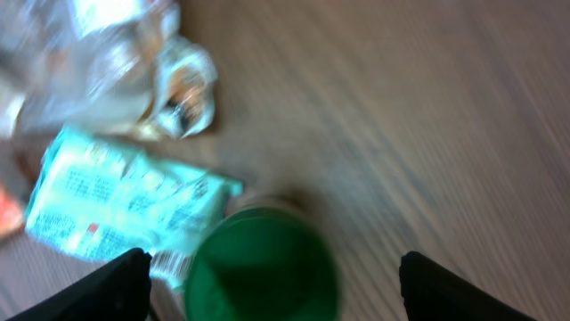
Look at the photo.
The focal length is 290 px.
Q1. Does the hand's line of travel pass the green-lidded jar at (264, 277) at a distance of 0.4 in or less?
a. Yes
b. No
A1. b. No

